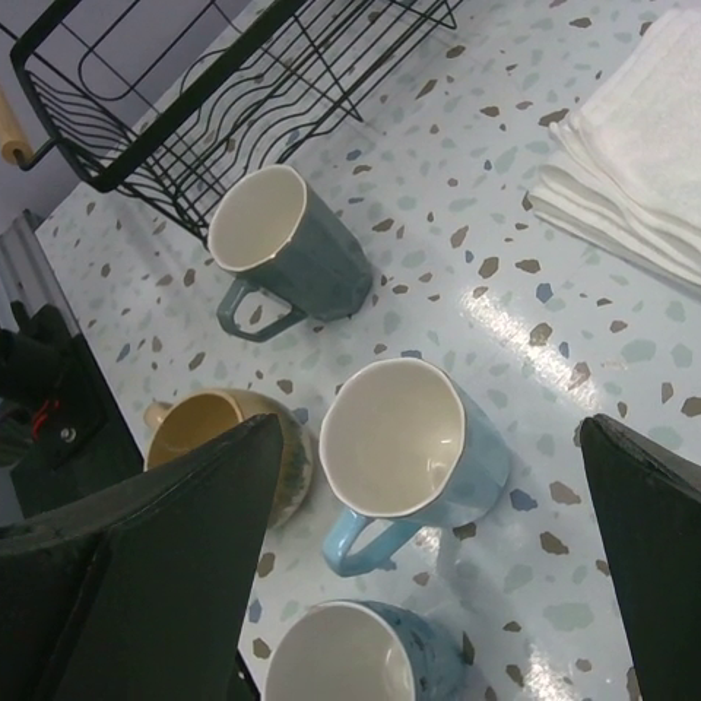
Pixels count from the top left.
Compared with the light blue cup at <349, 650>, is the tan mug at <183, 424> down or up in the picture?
up
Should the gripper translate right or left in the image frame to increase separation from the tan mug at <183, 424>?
right
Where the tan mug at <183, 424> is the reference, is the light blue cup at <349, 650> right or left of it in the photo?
right
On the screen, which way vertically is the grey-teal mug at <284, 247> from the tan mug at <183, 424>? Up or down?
up
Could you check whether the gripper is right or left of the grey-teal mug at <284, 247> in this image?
right
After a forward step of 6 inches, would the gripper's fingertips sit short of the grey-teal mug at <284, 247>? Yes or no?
yes
